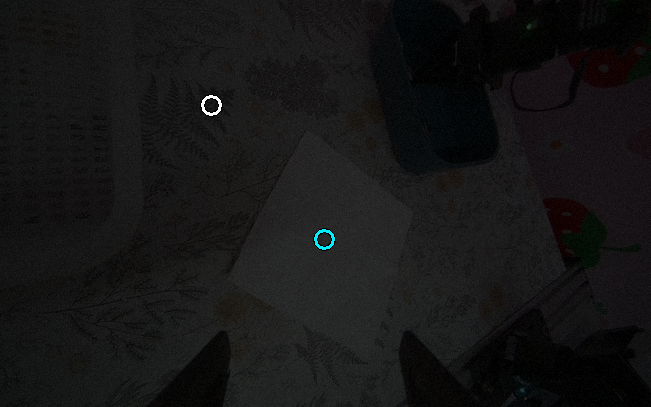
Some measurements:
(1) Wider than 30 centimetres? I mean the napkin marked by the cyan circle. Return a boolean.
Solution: False
